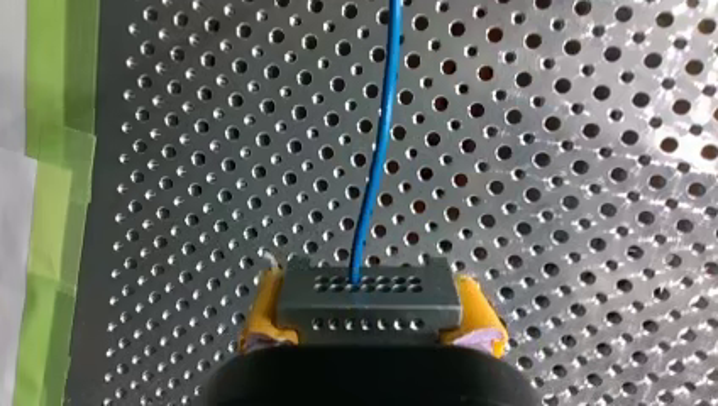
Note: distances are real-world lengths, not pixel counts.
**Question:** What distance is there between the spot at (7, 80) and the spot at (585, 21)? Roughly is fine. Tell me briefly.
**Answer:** Close to 0.35m.

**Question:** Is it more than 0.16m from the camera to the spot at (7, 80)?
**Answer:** yep

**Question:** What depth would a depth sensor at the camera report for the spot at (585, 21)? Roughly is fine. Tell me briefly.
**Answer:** 0.26m, roughly.

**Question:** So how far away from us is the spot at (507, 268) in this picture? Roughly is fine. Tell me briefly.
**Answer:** The camera is 0.30m from the spot at (507, 268).

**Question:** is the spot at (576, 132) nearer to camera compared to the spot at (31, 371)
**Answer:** yep

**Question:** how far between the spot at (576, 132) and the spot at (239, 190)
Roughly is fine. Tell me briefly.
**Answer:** My estimate is 0.20m.

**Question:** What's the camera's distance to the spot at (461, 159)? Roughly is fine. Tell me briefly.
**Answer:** 0.29m from the camera.

